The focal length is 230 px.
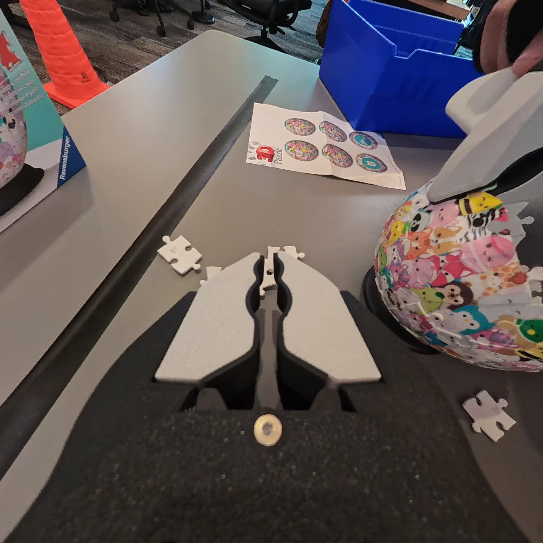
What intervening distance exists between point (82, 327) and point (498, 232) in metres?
0.24

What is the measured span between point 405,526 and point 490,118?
147mm

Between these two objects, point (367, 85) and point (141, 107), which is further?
point (367, 85)

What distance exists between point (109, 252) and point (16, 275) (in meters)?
0.06

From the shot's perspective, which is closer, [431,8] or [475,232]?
[475,232]

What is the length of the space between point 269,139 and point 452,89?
10.76 inches

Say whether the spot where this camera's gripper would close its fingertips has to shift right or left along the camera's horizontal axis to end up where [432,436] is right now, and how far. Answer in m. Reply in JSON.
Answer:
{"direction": "right", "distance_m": 0.038}

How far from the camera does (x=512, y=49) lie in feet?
0.39

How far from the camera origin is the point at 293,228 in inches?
9.08

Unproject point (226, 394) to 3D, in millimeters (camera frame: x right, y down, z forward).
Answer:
(-14, 38, 70)

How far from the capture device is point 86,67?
1.22 m

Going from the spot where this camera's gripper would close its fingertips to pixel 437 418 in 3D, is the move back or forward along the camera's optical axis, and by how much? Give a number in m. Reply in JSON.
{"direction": "back", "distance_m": 0.089}

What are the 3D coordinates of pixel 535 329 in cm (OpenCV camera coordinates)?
(11.6, 2.5, 10.0)

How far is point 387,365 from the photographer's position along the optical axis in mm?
66

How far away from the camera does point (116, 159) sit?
0.23m

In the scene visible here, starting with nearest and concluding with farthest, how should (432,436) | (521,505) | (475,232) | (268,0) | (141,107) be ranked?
1. (432,436)
2. (475,232)
3. (521,505)
4. (141,107)
5. (268,0)

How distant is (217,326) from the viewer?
79mm

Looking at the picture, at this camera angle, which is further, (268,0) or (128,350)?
(268,0)

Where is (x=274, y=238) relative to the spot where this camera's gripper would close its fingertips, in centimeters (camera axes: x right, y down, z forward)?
(0.4, -2.2, 7.6)

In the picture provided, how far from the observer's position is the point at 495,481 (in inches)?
5.89

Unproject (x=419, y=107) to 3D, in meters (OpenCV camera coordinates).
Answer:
(0.220, -0.244, 0.339)

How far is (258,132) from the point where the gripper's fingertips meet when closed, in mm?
242

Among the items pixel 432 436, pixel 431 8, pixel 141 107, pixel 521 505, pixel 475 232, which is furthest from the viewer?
pixel 431 8

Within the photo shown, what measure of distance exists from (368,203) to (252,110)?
0.721 ft

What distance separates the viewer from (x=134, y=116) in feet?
0.90

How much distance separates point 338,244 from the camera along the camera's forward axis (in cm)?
23.1

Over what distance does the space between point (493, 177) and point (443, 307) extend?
2.58 inches
